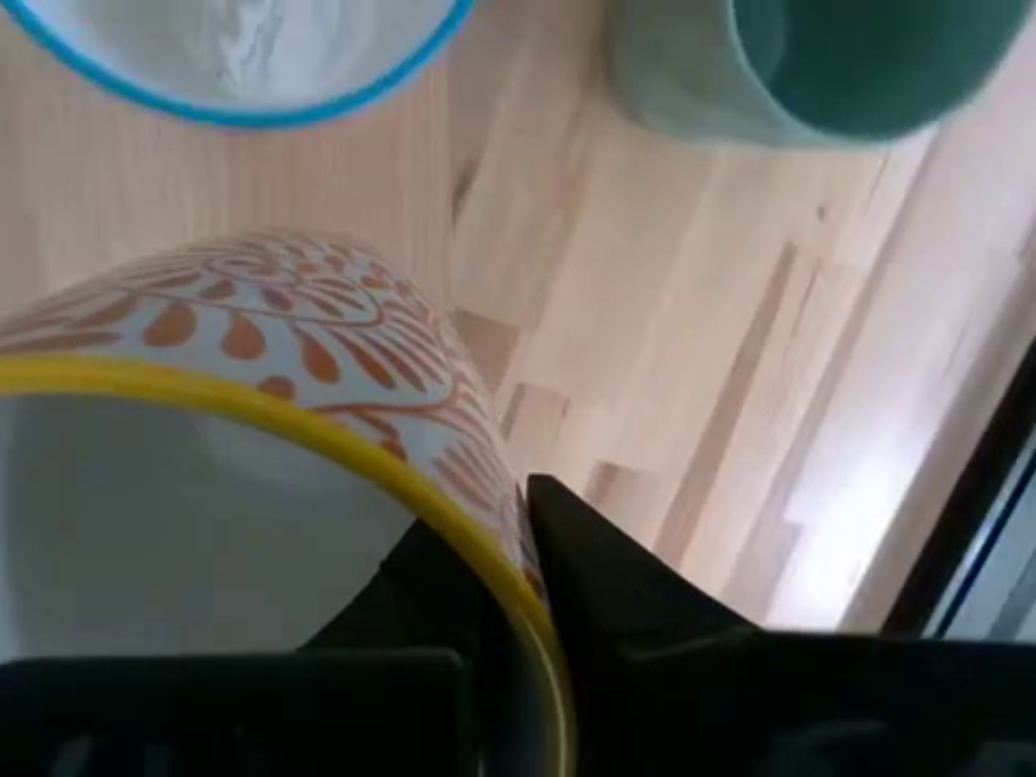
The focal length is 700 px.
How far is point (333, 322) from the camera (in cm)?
9.4
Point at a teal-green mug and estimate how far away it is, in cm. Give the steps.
Position in the image: (879, 44)
Opposite edges: (611, 73), (989, 73)
Apparent size = 989 − 611 = 378 px
True size ≈ 11.3 cm
Depth = focal length × true size / apparent size = 700 × 11.3 / 378 = 20.9 cm
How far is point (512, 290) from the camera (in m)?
0.282
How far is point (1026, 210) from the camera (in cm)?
30.7
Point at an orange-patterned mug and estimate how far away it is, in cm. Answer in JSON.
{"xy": [134, 484], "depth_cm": 13.7}
